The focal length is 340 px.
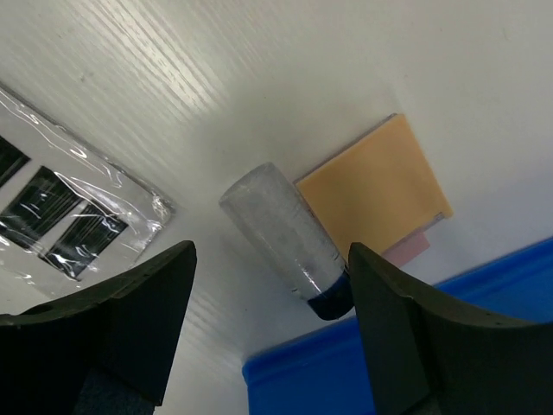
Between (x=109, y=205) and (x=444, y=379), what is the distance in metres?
0.17

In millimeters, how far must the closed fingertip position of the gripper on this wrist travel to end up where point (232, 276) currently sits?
64

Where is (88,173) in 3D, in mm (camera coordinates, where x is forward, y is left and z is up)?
(175, 102, 16)

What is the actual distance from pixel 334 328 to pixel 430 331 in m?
0.16

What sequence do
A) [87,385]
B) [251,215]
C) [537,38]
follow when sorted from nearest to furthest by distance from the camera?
[87,385] < [251,215] < [537,38]

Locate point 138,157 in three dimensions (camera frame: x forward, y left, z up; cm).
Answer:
(17.8, 7.7, 2.5)

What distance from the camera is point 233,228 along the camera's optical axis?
196 millimetres

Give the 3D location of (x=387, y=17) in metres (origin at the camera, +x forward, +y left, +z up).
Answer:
(0.182, -0.056, 0.101)

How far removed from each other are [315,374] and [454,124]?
0.551 feet

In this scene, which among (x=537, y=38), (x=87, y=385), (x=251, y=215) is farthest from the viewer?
(x=537, y=38)

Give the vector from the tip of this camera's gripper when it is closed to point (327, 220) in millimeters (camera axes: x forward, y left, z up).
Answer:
(33, -29, 11)

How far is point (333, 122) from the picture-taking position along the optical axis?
0.19 metres

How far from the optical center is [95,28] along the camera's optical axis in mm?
161

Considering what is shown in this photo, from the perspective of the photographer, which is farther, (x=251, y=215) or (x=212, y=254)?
(x=212, y=254)

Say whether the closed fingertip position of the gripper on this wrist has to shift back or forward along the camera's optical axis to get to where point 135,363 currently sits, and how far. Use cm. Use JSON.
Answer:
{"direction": "back", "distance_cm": 5.7}

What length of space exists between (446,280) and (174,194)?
185 mm

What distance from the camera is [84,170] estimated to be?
175 millimetres

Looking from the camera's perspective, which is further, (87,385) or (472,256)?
(472,256)

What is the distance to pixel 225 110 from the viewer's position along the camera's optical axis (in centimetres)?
18.0

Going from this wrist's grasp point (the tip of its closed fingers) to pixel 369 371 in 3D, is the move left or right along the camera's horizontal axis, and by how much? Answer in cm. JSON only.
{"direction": "right", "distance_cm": 3.5}

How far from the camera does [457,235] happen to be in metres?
0.22

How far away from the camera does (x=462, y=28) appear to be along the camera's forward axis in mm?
190

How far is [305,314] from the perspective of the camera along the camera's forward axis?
0.22 metres

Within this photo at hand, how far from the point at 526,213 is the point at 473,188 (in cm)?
4.7

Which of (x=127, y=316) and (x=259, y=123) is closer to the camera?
(x=127, y=316)

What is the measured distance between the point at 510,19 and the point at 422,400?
216mm

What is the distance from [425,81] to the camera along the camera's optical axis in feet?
0.64
